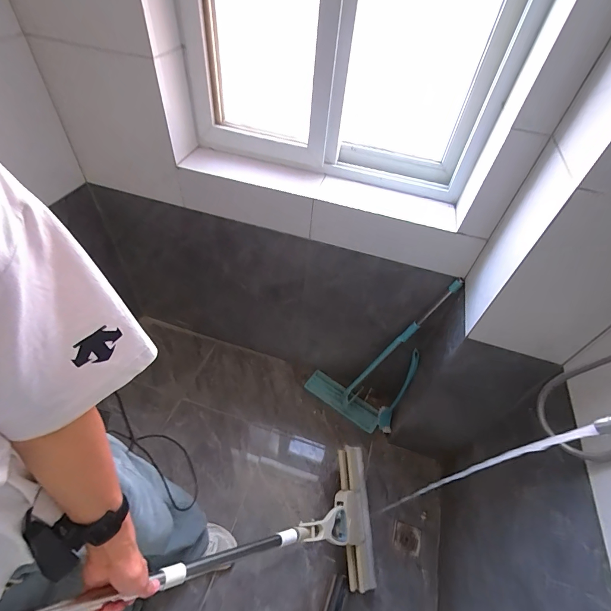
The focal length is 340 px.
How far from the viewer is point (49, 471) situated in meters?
0.363

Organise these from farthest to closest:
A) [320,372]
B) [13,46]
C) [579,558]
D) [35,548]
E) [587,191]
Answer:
[320,372], [13,46], [579,558], [587,191], [35,548]

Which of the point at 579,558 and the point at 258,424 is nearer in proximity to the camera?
the point at 579,558

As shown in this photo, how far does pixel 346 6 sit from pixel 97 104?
65.3 cm

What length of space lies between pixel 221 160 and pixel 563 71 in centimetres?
81.6

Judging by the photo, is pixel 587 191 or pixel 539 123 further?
pixel 539 123

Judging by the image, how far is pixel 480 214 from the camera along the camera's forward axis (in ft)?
2.812

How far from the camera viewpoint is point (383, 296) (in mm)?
1050

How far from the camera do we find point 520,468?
2.709 ft

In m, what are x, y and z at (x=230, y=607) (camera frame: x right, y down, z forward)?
(-0.214, 0.866, 0.973)

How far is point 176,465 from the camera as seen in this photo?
3.804ft

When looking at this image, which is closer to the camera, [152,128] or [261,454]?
[152,128]

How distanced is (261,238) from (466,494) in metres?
0.991

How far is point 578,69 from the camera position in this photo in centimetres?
60.8

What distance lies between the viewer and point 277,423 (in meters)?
1.327

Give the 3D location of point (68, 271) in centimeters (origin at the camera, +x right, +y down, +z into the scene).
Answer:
(-19.2, -2.8, 27.5)

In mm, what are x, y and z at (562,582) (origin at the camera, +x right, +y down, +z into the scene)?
(469, 506, 620)

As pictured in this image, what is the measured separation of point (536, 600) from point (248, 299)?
109.0 centimetres

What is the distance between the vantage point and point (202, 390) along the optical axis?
1370 millimetres

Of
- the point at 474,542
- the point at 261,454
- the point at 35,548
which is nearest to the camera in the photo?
the point at 35,548

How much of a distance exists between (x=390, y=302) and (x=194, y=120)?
30.52 inches

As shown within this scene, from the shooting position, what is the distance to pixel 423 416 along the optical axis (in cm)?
115.1

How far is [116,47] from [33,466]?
86.2cm
